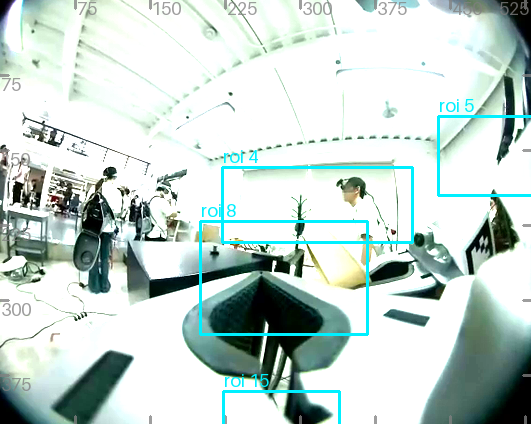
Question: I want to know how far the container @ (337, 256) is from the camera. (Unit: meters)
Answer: 0.18 m

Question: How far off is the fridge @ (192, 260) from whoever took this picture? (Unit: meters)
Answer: 0.30 m

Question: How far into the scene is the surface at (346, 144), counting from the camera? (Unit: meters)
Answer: 2.25 m

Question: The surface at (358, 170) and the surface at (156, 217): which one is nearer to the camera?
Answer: The surface at (156, 217)

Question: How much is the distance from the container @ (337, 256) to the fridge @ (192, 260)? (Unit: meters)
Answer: 0.30 m

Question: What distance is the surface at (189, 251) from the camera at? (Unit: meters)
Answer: 0.38 m

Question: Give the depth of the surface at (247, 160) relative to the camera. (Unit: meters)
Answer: 3.16 m

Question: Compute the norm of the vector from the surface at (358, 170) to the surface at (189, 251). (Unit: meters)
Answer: 3.02 m

